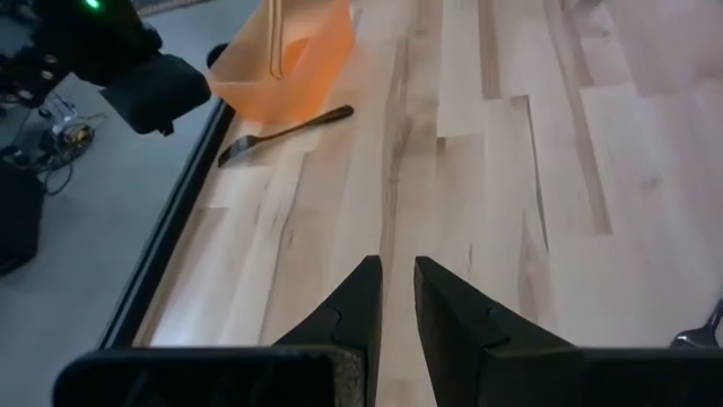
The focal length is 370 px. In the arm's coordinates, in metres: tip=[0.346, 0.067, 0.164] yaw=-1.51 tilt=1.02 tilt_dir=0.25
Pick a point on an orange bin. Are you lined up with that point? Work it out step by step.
Orange bin: pixel (275, 62)
Where the gripper would land if lowered vertically: (459, 383)
Offset right in the image ≈ -0.174 m
Offset up in the image ≈ 0.392 m
Image right, in the arm's axes = (cos(yaw), sin(yaw)) = (cos(-1.51), sin(-1.51)) = (0.061, -0.998)
Image up, in the arm's axes = (-sin(yaw), cos(yaw)) = (0.998, 0.061)
Move = offset right × image right + offset up × image up = -0.174 × (0.061, -0.998) + 0.392 × (0.998, 0.061) = (0.381, 0.198) m
New position = tip + move = (0.346, 0.067) + (0.381, 0.198) = (0.727, 0.265) m
Distance to move = √(0.381² + 0.198²) = 0.429 m
Lined up (within 0.02 m)? 0.429 ≥ 0.02, so no
